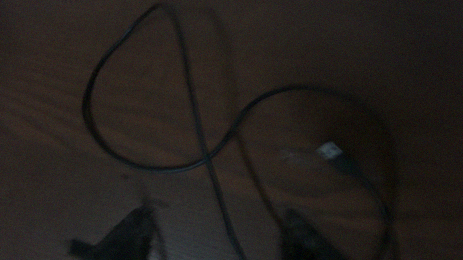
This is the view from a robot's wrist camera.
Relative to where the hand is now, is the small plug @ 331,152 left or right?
right
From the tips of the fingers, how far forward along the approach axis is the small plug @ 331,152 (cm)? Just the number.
14.8
